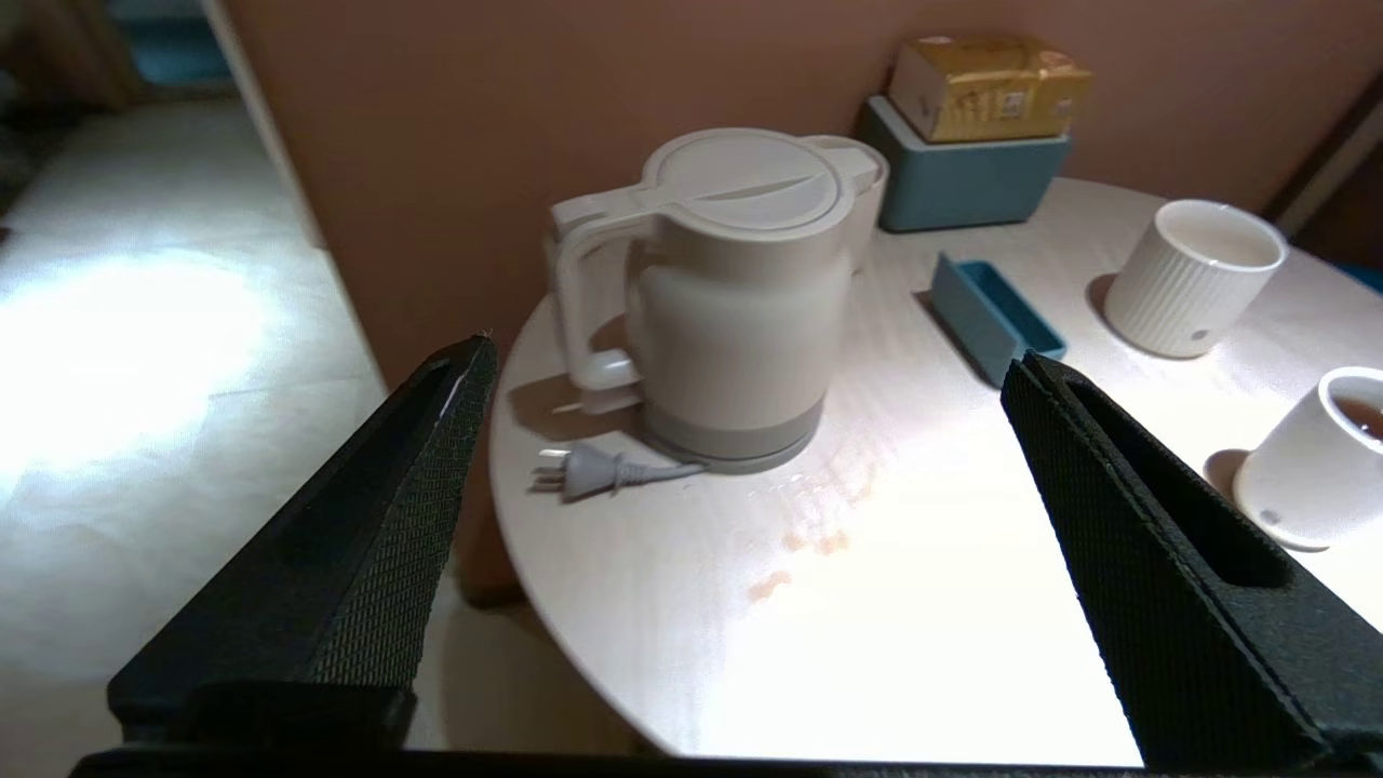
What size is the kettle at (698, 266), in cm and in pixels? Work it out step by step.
True span ≈ 21.4 cm
Endpoints: (649, 443), (738, 128)
Span in the image = √((738 − 649)² + (443 − 128)²) = 327 px
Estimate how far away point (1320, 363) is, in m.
0.600
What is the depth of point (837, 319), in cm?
44.1
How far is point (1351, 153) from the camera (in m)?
0.904
